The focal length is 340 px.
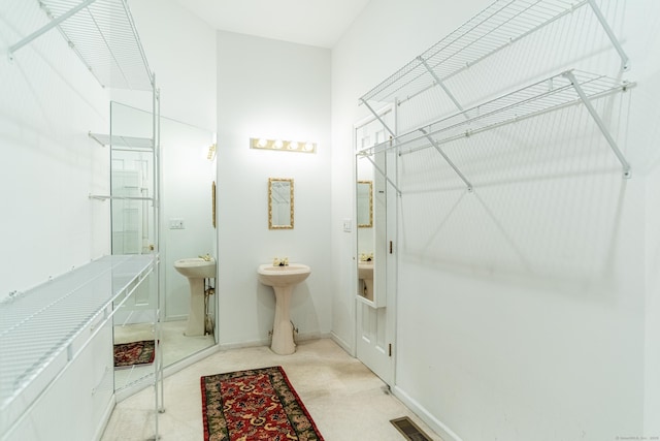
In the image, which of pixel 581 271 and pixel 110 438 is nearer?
pixel 581 271

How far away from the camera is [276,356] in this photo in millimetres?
3307

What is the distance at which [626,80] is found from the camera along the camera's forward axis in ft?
3.82

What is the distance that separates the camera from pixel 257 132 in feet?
11.7

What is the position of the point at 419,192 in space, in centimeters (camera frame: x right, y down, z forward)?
(61, -19, 230)

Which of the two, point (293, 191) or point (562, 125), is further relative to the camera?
point (293, 191)

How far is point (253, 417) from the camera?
2293 millimetres

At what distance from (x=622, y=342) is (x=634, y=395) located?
0.17 m

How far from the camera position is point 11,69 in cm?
114

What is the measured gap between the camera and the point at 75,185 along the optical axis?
5.68ft

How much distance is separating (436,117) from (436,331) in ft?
4.38

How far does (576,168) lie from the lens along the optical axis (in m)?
1.32

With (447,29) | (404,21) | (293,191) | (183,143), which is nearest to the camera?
(447,29)

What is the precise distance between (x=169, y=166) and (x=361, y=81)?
189cm

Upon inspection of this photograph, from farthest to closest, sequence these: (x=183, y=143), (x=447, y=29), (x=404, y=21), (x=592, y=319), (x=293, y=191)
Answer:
(x=293, y=191) > (x=183, y=143) > (x=404, y=21) > (x=447, y=29) > (x=592, y=319)

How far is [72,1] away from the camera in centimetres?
138

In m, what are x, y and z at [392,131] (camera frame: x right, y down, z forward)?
(0.47, -0.67, 2.55)

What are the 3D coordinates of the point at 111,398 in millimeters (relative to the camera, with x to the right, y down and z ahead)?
(-1520, 1236, 2361)

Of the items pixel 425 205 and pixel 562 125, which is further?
pixel 425 205

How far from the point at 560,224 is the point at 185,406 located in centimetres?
260

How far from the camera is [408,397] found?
239cm

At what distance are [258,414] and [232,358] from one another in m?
1.02

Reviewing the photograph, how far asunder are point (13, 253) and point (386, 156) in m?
2.25
